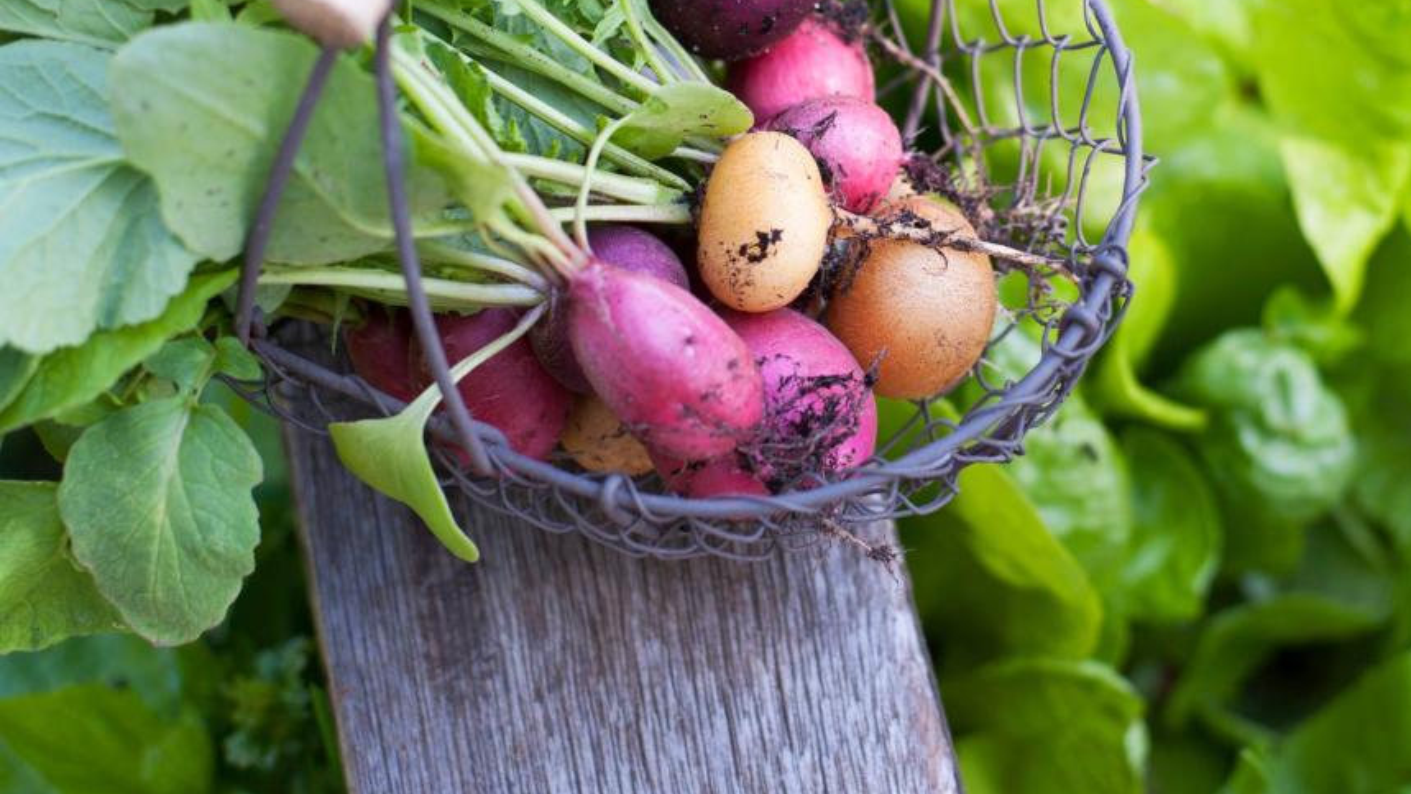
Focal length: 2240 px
Input: The red radish seen at x=790, y=415 vs the wire basket, which is nearer the lens? Reply in plain English.
Output: The red radish, by the look of it.
Input: What's the biggest dimension of the purple radish seen at x=662, y=362, in inches? Reply in plain English.
Output: Roughly 2.1 in at its longest.
Input: Determine the physical width of the purple radish seen at x=662, y=362. (Unit: inches) Reply in plain English.
Output: 1.2 in or so.
Input: Does a 0.8 in opening suffice to grasp the red radish seen at x=790, y=415 across its width? Yes or no?
Output: no
